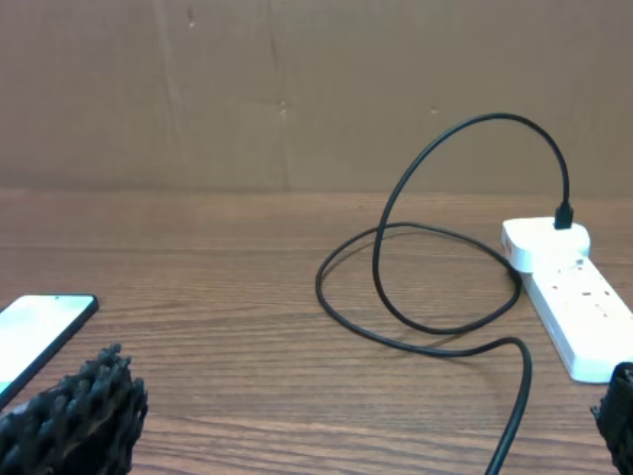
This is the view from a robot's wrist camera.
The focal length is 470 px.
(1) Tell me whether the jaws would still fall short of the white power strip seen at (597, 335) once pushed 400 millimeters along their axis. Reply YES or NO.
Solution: NO
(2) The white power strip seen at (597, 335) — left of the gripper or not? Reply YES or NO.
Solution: NO
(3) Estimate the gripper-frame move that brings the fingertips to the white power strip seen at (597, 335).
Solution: 158 millimeters to the right, then 152 millimeters down, then 203 millimeters forward
